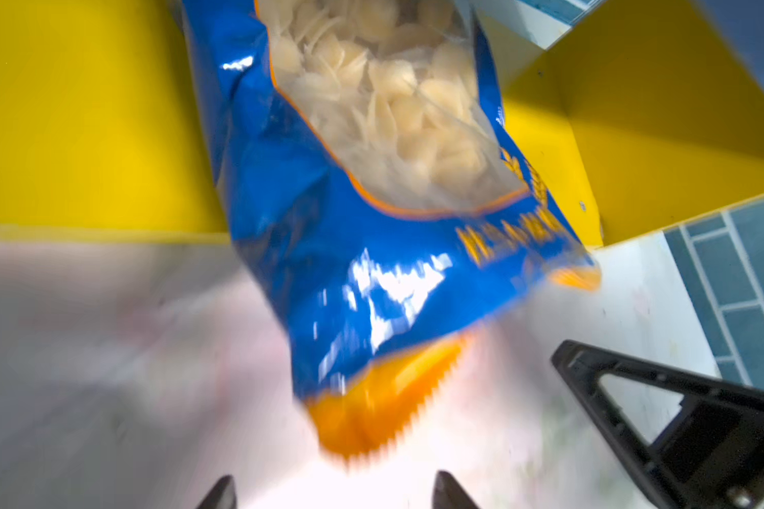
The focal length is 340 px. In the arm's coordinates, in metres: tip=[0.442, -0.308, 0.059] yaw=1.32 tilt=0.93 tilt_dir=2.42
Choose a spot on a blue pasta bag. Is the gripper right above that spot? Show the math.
Blue pasta bag: at (398, 225)
Going straight down, the gripper lands at: (265, 468)
Offset right in the picture ≈ 0.008 m
Offset up in the picture ≈ 0.066 m
Picture right, in the arm's axes = (cos(yaw), sin(yaw)) = (cos(1.32), sin(1.32)) = (0.248, 0.969)
Picture up, in the arm's axes = (-sin(yaw), cos(yaw)) = (-0.969, 0.248)
Move = offset right × picture right + offset up × picture up = 0.008 × (0.248, 0.969) + 0.066 × (-0.969, 0.248) = (-0.062, 0.024) m
Goal = tip + move = (0.442, -0.308) + (-0.062, 0.024) = (0.380, -0.284) m
Length of the move = √((-0.062)² + 0.024²) = 0.066 m
Lined up (within 0.02 m)? 0.066 ≥ 0.02, so no
